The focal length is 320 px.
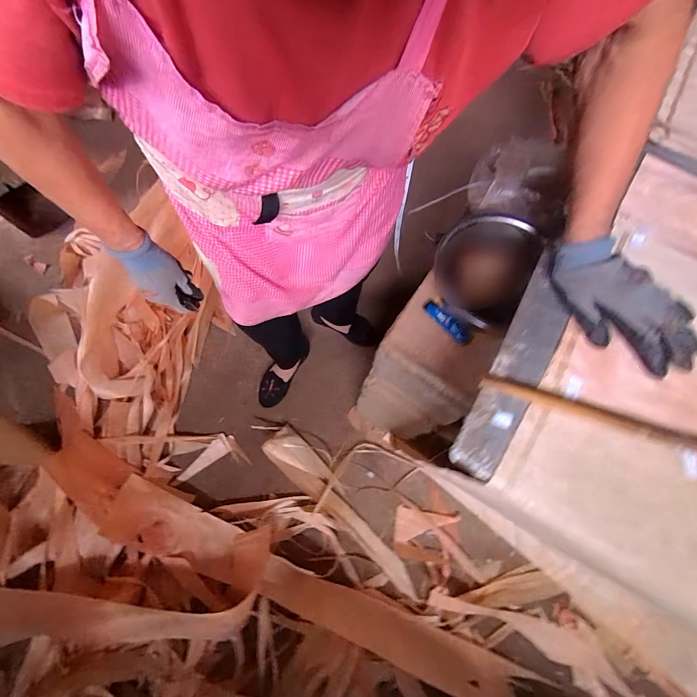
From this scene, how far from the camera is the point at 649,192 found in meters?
0.462

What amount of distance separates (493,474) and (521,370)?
11.9 cm

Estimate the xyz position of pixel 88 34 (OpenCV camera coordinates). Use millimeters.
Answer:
(-137, -165, 168)

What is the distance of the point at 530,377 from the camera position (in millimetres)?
357

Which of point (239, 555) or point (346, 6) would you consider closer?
point (346, 6)

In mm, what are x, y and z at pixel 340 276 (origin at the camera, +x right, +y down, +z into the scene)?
(-19, -161, 713)

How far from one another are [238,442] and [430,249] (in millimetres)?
870

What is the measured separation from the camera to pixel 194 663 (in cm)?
83.1

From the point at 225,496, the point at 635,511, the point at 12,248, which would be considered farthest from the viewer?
the point at 12,248

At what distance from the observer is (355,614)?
2.861 feet

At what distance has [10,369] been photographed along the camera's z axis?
1.083 metres

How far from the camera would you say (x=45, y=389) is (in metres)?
1.085

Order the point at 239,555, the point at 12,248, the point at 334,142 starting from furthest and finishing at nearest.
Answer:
1. the point at 12,248
2. the point at 239,555
3. the point at 334,142

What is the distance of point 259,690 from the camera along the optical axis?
759 mm

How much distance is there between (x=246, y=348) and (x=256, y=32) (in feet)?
3.327

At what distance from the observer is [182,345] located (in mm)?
1087

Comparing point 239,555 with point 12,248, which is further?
point 12,248

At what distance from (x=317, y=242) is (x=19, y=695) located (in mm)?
1291

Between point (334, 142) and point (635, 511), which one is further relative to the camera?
point (635, 511)

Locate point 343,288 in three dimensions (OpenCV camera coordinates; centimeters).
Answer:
(-1.2, -14.5, 76.9)

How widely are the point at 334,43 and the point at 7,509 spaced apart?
1370 millimetres

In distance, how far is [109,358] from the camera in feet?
3.459

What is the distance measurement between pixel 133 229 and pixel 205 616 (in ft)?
3.093
